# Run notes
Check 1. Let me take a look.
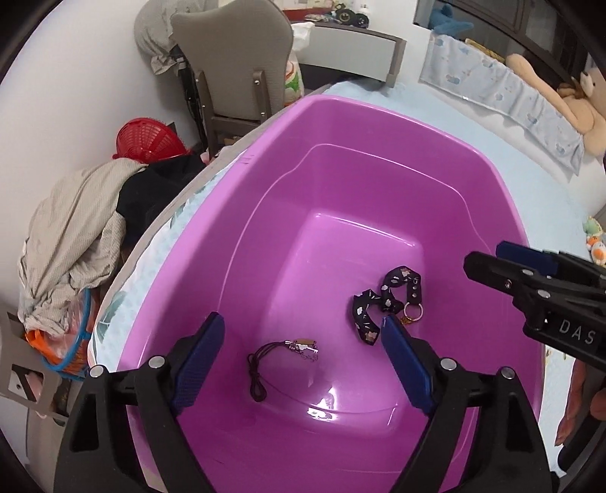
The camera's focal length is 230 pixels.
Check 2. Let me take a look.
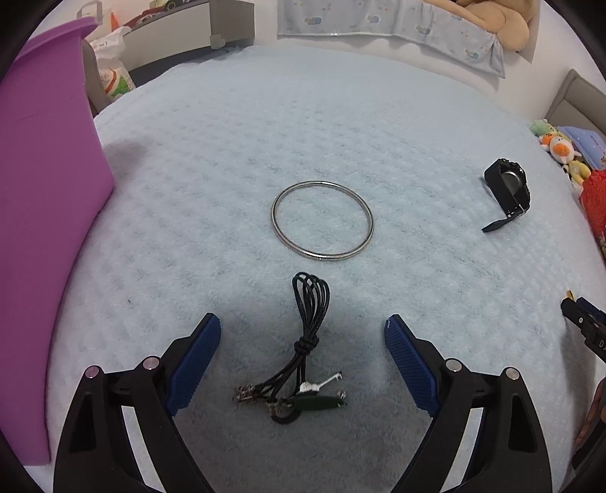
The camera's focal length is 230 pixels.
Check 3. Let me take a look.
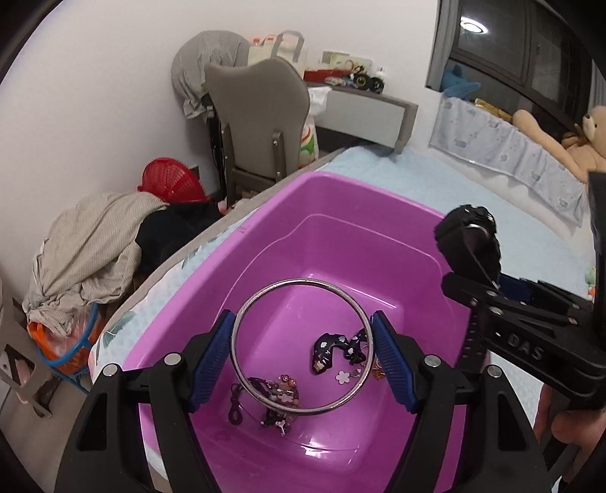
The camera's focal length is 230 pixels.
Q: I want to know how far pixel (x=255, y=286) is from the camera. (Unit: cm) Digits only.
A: 26.1
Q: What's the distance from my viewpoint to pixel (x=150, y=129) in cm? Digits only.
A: 82.2
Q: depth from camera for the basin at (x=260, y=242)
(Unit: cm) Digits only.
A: 24.0
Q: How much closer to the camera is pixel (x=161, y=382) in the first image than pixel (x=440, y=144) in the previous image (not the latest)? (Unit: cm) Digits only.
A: 18.1
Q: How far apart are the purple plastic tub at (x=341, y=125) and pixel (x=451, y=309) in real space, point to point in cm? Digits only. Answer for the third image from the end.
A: 26.0
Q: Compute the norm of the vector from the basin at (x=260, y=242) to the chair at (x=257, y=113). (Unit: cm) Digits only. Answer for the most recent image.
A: 65.9
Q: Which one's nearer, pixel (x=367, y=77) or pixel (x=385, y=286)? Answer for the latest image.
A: pixel (x=385, y=286)
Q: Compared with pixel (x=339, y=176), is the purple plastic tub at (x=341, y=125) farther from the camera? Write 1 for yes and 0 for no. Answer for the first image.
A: 0
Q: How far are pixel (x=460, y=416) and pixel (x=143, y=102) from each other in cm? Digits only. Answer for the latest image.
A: 132.8
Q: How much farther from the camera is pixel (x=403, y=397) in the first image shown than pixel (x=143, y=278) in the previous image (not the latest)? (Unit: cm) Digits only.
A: 10.7
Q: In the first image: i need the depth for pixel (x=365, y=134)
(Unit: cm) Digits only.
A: 25.4
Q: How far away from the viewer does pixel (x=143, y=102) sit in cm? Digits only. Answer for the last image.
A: 70.3
